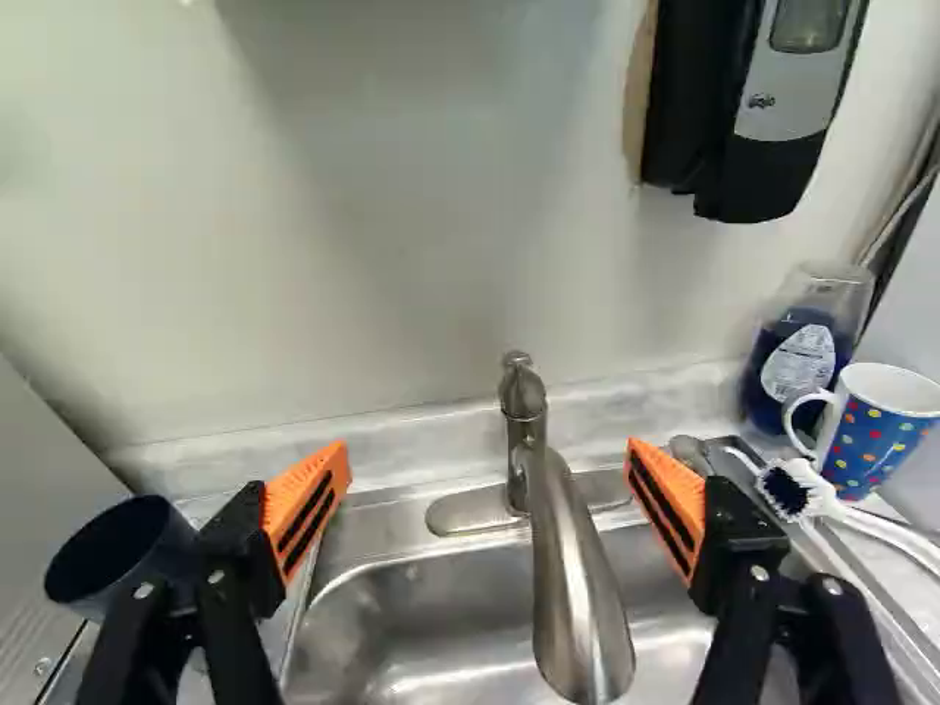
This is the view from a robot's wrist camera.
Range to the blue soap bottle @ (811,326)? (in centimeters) 37.8 cm.
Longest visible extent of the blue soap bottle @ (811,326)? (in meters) 0.215 m.
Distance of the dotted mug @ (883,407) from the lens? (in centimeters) 32.6 cm.
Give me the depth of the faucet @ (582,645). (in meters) 0.171 m.
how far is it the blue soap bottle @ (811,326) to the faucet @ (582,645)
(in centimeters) 41.5 cm.
